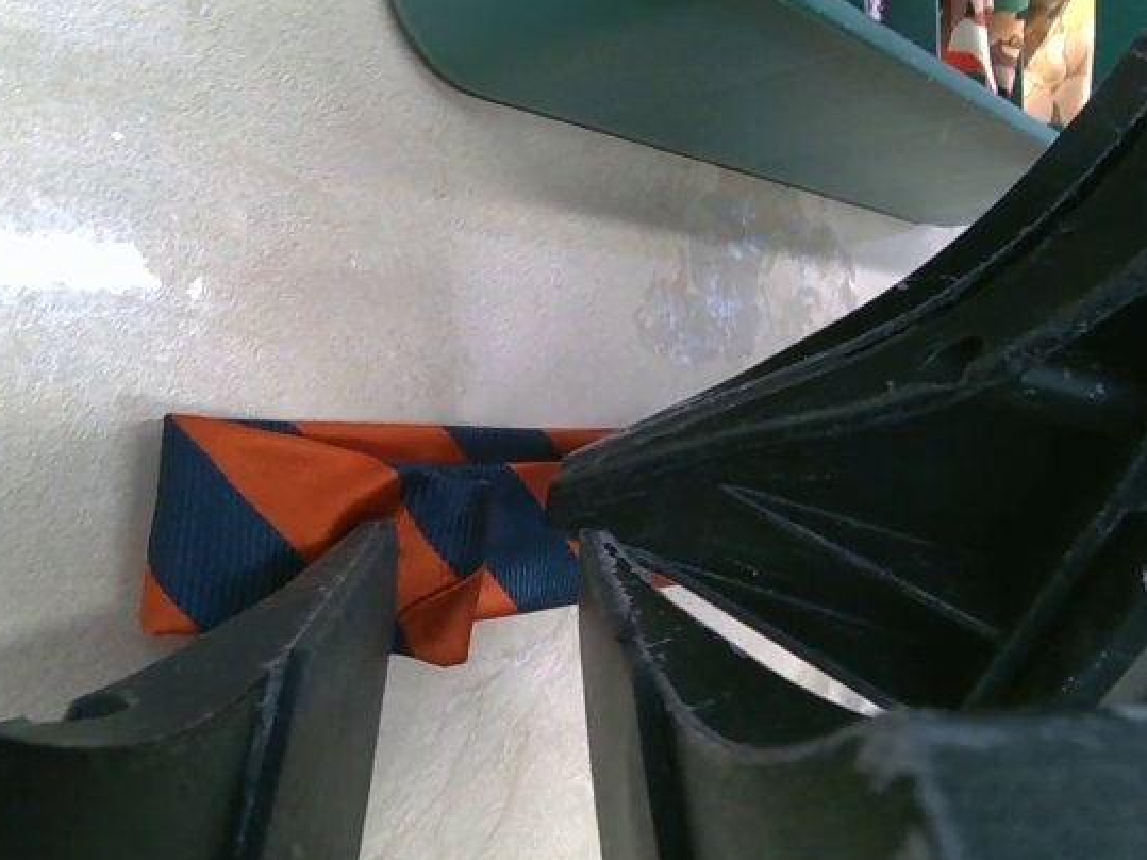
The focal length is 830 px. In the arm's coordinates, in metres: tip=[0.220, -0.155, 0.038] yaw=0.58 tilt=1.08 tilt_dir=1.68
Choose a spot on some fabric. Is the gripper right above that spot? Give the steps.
Fabric: pixel (258, 499)
Going straight down, the gripper lands at: (456, 544)
Offset right in the picture ≈ -0.036 m
Offset up in the picture ≈ 0.009 m
Picture right, in the arm's axes = (cos(yaw), sin(yaw)) = (cos(0.58), sin(0.58)) = (0.836, 0.548)
Picture up, in the arm's axes = (-sin(yaw), cos(yaw)) = (-0.548, 0.836)
Move = offset right · picture right + offset up · picture up = -0.036 · (0.836, 0.548) + 0.009 · (-0.548, 0.836) = (-0.035, -0.012) m
Target = tip + move = (0.220, -0.155) + (-0.035, -0.012) = (0.185, -0.167) m
Distance to move = √((-0.035)² + (-0.012)²) = 0.037 m
Lined up (within 0.02 m)? 0.037 ≥ 0.02, so no
